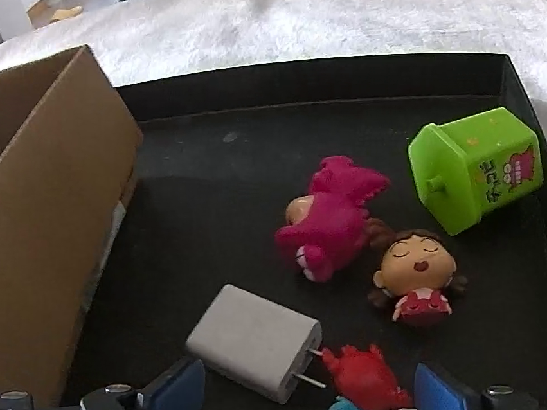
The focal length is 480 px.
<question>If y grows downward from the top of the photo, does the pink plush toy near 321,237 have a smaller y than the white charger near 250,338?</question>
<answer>yes</answer>
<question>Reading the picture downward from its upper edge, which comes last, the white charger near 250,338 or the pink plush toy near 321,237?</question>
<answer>the white charger</answer>
